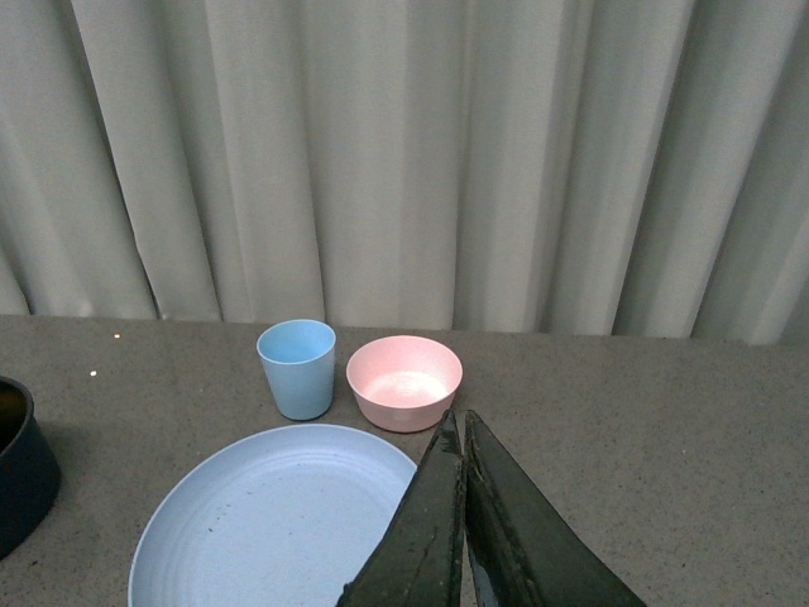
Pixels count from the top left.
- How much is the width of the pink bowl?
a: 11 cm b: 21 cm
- a
